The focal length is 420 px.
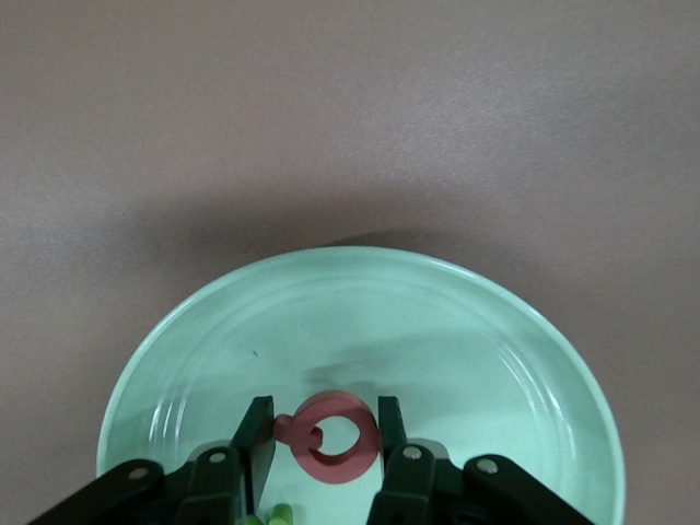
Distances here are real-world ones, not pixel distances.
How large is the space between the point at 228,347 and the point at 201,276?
3.1 centimetres

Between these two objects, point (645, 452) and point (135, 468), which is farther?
point (645, 452)

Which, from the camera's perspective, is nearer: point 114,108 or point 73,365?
point 114,108

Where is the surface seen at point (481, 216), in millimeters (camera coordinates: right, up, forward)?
(50, 19, 163)

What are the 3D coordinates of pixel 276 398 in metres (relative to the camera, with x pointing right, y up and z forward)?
(-0.032, -0.056, 0.176)

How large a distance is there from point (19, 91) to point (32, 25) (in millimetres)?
25

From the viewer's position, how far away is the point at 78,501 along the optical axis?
0.097 m

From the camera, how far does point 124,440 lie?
0.164m

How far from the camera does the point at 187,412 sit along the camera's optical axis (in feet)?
0.578

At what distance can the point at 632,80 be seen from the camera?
15.1 cm

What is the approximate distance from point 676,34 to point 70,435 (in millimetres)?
291

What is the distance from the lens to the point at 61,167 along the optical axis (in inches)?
6.55

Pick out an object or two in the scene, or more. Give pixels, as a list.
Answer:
- pink letter [327, 435]

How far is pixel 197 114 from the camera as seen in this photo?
0.160 meters

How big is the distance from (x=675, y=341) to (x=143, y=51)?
9.29 inches

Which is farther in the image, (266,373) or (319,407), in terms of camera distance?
(266,373)

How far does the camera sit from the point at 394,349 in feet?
0.555

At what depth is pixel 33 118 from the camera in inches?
6.43
